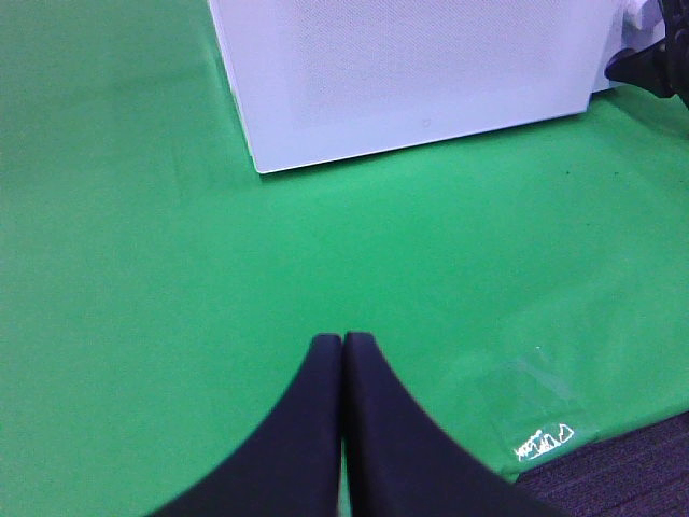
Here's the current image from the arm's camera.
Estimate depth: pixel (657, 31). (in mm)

About 519 mm.

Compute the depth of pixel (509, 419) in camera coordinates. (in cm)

About 35.3 cm.

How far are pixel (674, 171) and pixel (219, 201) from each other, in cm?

About 42.5 cm.

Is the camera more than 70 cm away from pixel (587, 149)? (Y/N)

N.

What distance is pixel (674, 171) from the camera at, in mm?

About 493 mm.

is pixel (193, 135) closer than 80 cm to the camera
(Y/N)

Y.

